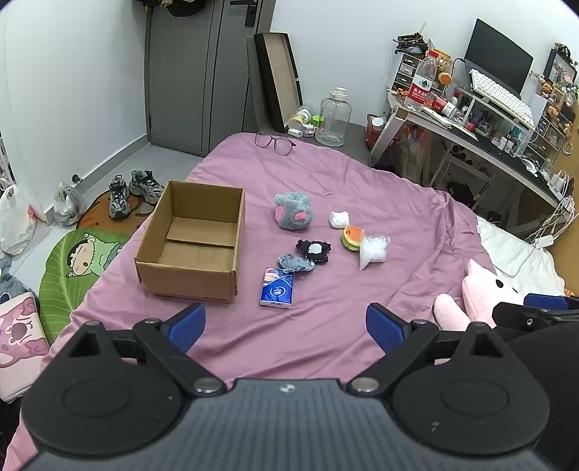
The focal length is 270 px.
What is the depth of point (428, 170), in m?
1.096
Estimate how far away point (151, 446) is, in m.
0.036
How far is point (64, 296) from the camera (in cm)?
77.6
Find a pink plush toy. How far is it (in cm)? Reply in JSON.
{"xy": [483, 290], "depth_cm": 46.3}
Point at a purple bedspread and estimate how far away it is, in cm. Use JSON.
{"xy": [320, 337], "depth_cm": 41.1}
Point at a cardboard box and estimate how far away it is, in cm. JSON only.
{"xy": [187, 252], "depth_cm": 49.0}
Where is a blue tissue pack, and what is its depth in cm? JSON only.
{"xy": [278, 282], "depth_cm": 46.1}
